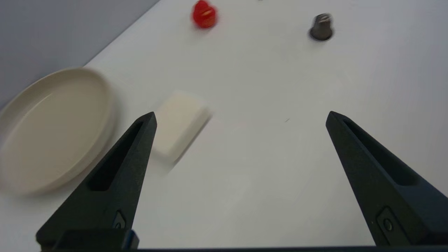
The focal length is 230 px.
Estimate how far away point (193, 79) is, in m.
0.35
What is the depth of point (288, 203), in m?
0.24
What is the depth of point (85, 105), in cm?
37.6
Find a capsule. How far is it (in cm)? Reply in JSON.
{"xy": [320, 27], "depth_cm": 31.9}
